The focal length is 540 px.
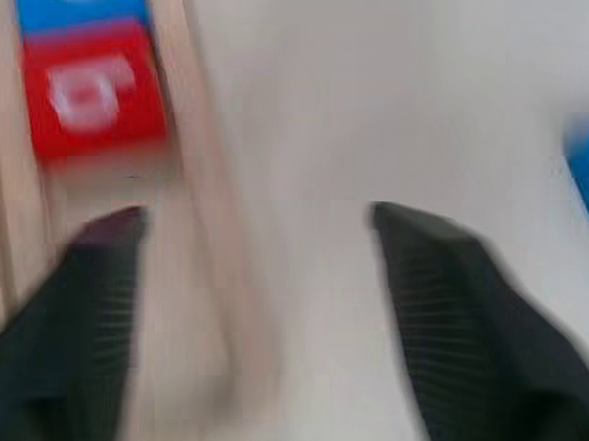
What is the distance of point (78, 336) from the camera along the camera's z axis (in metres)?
0.063

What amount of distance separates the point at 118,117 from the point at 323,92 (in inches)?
2.20

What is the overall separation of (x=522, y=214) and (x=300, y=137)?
6.1 cm

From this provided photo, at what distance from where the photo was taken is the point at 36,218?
0.391 feet

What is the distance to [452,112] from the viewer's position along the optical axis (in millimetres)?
150

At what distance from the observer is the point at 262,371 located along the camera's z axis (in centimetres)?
12.8

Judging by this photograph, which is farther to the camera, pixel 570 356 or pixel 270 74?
pixel 270 74

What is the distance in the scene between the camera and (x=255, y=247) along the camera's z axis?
0.132 metres

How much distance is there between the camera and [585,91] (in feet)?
0.514

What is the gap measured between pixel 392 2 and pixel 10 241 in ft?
0.397

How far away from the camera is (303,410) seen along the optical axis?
0.127 m

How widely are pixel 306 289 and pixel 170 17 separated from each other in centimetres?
7.8

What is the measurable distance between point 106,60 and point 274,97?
4.5cm

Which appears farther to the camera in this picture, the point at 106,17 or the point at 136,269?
the point at 106,17

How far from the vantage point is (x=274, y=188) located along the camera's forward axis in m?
0.136

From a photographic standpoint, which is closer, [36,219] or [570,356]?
[570,356]

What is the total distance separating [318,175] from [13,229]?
75mm

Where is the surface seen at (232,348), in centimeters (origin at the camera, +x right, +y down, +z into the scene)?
(-1.5, 3.0, 12.8)

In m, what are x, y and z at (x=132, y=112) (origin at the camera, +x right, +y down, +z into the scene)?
(-0.037, -0.024, 0.118)

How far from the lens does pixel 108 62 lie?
0.388ft

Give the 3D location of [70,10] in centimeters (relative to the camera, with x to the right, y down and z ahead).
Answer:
(-5.3, -5.0, 12.0)
